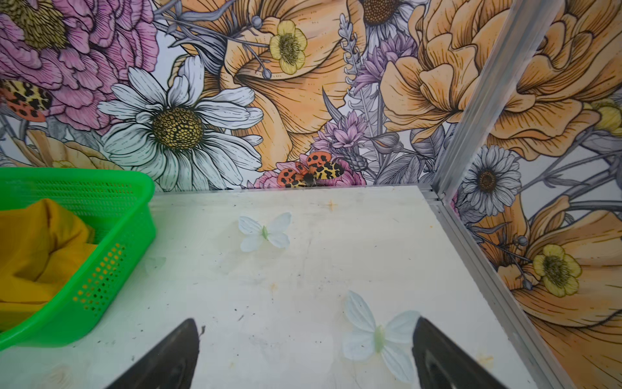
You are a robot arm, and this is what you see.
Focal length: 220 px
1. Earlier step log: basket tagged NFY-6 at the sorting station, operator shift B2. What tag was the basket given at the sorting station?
Tag NFY-6
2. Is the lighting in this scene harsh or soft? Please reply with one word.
Soft
3. How much more distant than the printed white butterfly @ (x=376, y=333) is the pale counter @ (x=336, y=216)? A rough figure will do. Spell it out.
One hundred forty-one millimetres
4. Estimate how far point (x=231, y=235) lies from the printed white butterfly @ (x=376, y=333) in the physical scene. A rough figure will do. Spell it out.
Two hundred seventy-eight millimetres
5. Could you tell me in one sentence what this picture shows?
A green plastic basket holding yellow fabric sits on a pale surface decorated with butterflies, with boldly flowered panels behind it and two dark gripper fingers at the bottom edge.
6. Which of point (x=440, y=194) and point (x=134, y=266) is at the front, depth-wise?
Point (x=134, y=266)
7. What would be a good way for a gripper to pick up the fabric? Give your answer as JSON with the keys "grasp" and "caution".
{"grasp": "pinch a raised fold and lift straight up", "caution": "avoid catching the basket rim"}
